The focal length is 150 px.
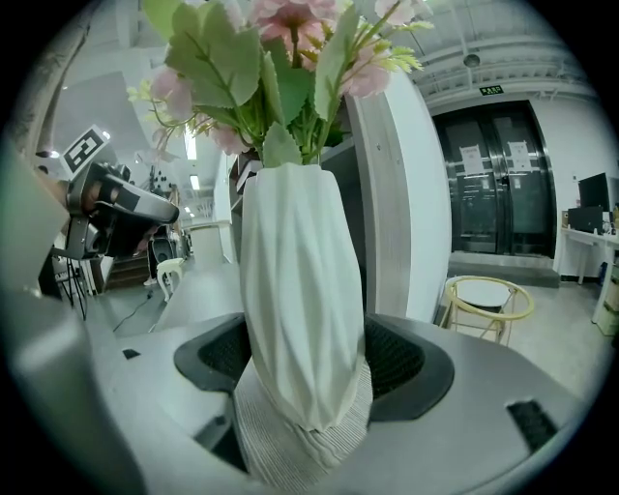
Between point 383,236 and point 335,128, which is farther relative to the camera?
point 335,128

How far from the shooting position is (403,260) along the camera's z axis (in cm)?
19.5

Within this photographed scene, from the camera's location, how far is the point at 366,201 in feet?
0.46

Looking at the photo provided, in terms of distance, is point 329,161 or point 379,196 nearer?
point 379,196

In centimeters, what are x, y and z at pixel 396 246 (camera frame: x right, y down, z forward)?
(11.3, 0.0, 17.5)

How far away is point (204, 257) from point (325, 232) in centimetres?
164.2

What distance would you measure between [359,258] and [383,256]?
16.7 cm

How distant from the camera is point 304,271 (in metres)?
0.06

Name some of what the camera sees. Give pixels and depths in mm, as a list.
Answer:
- white ribbed vase [300,290]: 61 mm

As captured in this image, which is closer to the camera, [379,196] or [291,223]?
[291,223]

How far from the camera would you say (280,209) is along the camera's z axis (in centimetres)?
6.3

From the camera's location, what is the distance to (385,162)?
15.7 cm

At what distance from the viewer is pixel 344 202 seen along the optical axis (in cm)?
32.6

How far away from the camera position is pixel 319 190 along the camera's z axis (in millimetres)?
68

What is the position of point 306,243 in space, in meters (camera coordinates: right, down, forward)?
(-0.002, -0.001, 0.063)

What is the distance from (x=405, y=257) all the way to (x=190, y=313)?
52.0 centimetres

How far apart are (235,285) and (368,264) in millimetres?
547

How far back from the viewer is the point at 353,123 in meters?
0.13
